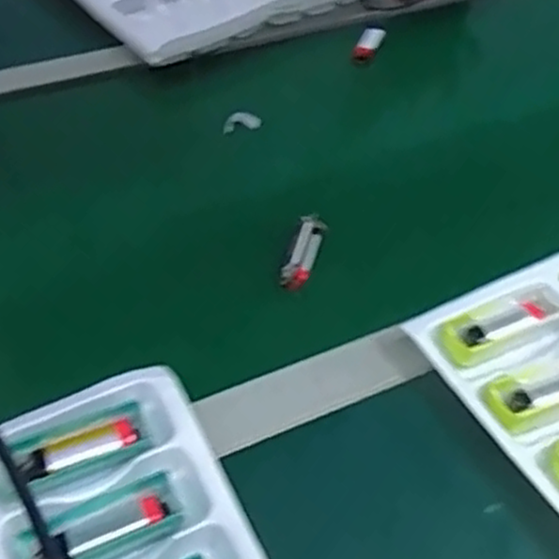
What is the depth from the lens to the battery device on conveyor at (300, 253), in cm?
55.2
